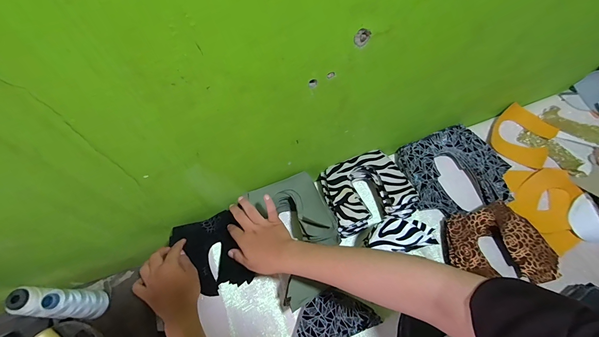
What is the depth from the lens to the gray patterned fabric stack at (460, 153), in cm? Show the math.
Opposite edges: (397, 165), (511, 166)
Real size across the view ~ 22.9 cm
Size in the image = sqrt((511 - 397)**2 + (166 - 165)**2) = 114 px
Focal length ~ 300 px
Distance = focal length * real size / size in the image = 300 * 22.9 / 114 = 60.3 cm
